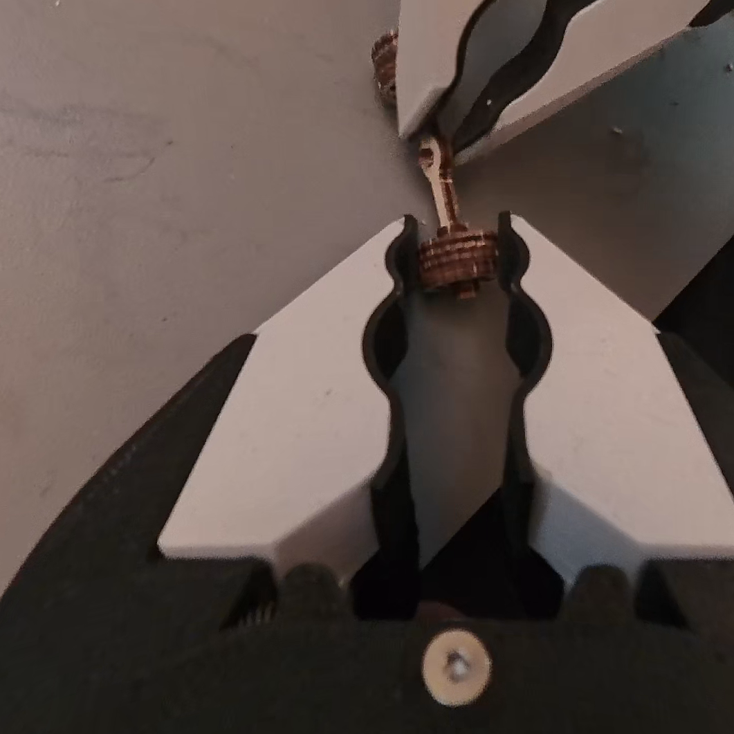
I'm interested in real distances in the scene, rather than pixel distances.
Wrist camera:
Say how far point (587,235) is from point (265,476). About 14.2cm.
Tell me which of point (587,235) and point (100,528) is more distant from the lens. Point (587,235).
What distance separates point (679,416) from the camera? About 7.4cm.
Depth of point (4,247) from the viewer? About 12.2cm.
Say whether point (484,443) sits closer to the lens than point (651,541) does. No.
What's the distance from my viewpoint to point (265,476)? About 7.7cm.
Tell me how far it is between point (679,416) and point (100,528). About 7.4cm.
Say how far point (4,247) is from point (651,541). About 12.7cm.
